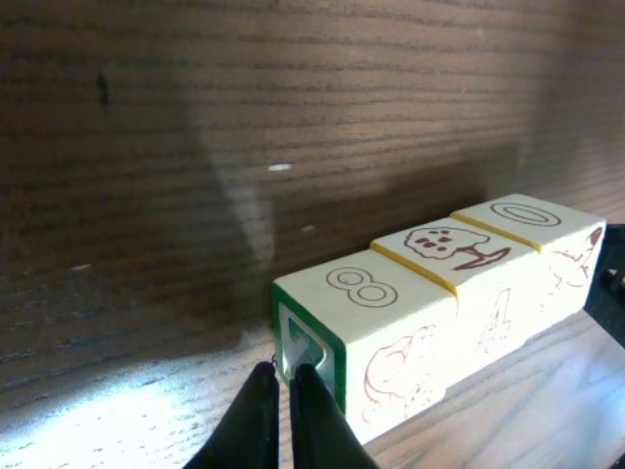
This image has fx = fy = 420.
**Pixel (99, 332) further away than pixel (600, 302)?**
No

**the camera and pixel (436, 446) less than 29 centimetres apart?**
Yes

**Which is the far one, pixel (162, 412) or pixel (104, 227)?**
pixel (162, 412)

**Using depth, how far is pixel (600, 302) from pixel (593, 121) (centimeters)?**
8

**How far is pixel (507, 438) beyond pixel (593, 121) as seen from the camera (centimeters)?**
6

**How far does pixel (99, 332) sit from pixel (162, 412) (centimeters)?**
3

